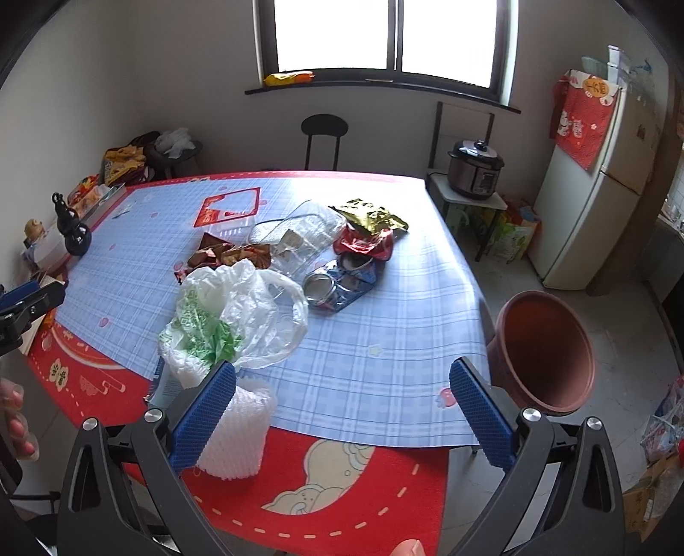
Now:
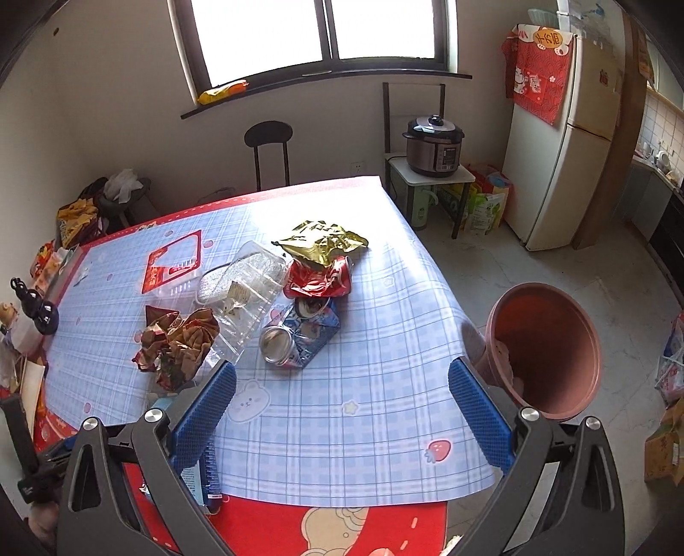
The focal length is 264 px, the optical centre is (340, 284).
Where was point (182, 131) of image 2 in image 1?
[244, 106]
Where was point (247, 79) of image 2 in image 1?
[313, 71]
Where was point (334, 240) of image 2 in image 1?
[381, 216]
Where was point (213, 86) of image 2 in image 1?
[280, 71]
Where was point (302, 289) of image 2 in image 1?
[351, 245]
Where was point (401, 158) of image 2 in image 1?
[442, 175]
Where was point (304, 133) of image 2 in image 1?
[357, 133]
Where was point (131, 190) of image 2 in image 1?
[183, 149]
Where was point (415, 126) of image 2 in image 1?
[460, 147]
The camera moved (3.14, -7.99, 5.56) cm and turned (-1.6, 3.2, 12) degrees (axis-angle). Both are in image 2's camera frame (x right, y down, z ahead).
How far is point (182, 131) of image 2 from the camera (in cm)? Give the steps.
Same point in image 1: (244, 106)
Lens distortion: too large to triangulate
Depth by eye ≈ 103.9 cm
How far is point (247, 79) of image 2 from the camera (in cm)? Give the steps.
Same point in image 1: (313, 71)
Lens distortion: too large to triangulate
Depth by eye ≈ 101.1 cm
